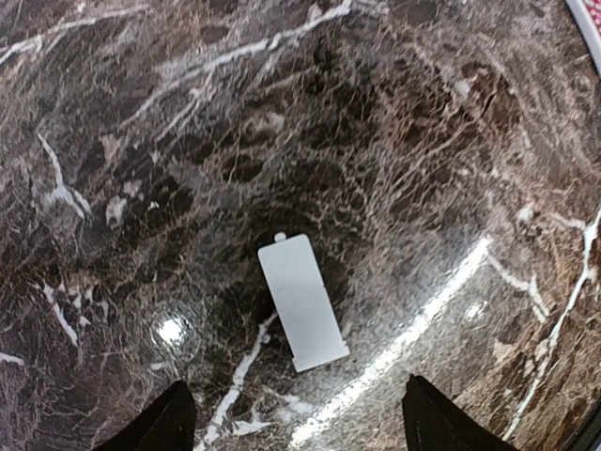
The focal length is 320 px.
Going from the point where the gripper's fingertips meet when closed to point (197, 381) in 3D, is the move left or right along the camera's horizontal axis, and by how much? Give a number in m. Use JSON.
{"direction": "left", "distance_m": 0.050}

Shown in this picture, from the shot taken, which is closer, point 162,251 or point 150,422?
point 150,422

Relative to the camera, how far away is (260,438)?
0.142 m

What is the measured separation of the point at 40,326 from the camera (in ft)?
0.473

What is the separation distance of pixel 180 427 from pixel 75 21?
249 mm

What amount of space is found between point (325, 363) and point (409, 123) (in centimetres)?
12.7

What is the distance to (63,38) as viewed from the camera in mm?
158

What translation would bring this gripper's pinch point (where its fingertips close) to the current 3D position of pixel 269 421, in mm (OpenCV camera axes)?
(-14, 45, 51)

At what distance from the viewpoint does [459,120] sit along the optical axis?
155 mm

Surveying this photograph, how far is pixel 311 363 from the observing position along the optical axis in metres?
0.143

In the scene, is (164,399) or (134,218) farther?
(134,218)

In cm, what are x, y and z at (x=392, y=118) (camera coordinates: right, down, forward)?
(5.2, -5.5, 15.5)

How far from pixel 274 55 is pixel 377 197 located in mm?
93

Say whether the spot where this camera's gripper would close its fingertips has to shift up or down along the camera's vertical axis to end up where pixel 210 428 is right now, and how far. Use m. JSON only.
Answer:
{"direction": "down", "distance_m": 0.052}

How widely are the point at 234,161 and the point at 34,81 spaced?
163 millimetres

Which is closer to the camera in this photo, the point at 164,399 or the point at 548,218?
the point at 164,399

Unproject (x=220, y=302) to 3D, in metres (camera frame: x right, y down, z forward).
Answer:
(-0.034, 0.036, 0.147)

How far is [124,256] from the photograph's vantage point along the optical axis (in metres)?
0.148

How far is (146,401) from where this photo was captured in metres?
0.143

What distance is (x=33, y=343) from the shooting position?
0.143m

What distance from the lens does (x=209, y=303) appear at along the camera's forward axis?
14.7 cm

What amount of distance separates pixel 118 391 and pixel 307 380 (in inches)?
4.07

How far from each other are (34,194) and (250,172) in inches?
5.31

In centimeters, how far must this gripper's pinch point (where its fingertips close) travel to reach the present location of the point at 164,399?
4.2

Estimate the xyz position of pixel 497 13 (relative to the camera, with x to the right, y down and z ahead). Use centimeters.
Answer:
(14.6, -15.2, 16.2)
